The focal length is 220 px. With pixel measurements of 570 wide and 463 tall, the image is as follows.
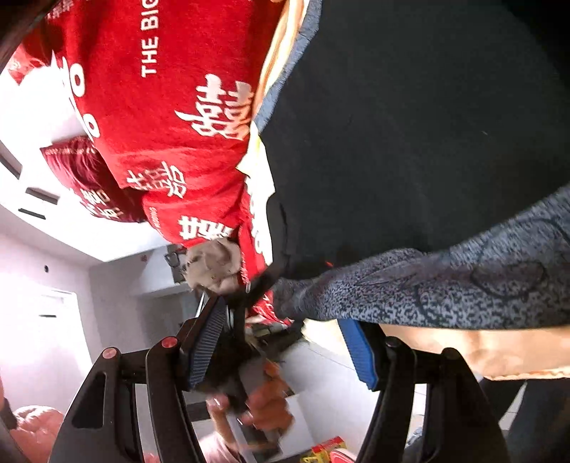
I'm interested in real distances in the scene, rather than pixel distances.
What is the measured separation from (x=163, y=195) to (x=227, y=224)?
1.146 ft

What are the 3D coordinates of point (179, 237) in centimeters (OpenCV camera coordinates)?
(-63.5, -2.6, 128.5)

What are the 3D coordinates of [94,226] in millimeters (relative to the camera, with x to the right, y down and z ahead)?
(-1338, -104, 1175)

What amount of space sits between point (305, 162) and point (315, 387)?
2672 mm

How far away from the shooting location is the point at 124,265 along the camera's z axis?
2.57 meters

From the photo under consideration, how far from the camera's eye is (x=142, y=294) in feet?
8.98

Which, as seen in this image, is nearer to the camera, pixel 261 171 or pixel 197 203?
pixel 261 171

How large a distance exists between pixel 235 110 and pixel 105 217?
93.1 cm

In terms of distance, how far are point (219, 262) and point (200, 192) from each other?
625 millimetres

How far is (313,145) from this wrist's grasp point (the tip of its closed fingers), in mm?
181

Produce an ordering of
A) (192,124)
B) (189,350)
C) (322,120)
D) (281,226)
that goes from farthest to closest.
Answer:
(192,124) → (281,226) → (322,120) → (189,350)

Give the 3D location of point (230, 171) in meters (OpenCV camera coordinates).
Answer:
(-0.153, -0.213, 0.646)

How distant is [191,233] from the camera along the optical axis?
1214 millimetres

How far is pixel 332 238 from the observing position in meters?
0.21

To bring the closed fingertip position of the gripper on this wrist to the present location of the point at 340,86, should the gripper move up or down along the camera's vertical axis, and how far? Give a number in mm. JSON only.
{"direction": "up", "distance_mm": 180}

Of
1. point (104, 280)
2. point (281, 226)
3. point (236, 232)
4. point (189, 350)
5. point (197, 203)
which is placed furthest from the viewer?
point (104, 280)

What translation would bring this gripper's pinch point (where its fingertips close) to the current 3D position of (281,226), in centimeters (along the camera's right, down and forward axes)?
(0.0, -5.4, 13.8)

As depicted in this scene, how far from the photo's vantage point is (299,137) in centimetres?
25.8

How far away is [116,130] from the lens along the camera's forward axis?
0.42 metres

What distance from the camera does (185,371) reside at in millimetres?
64

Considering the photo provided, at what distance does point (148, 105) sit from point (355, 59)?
1.535 ft

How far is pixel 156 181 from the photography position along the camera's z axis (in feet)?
2.38

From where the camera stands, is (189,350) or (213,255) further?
(213,255)

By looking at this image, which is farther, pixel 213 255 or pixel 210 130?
pixel 213 255

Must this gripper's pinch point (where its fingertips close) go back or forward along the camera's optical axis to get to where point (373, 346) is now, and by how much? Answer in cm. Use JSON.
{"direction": "back", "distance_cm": 5.9}

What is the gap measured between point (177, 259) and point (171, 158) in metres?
1.67

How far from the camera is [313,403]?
2.33 meters
